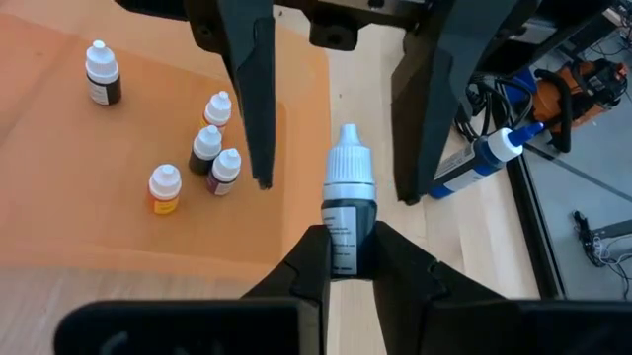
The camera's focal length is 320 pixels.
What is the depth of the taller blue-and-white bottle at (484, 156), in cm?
28.5
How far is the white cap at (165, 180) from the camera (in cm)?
19.2
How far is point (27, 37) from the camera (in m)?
0.222
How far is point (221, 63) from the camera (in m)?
0.284
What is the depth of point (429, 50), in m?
0.095
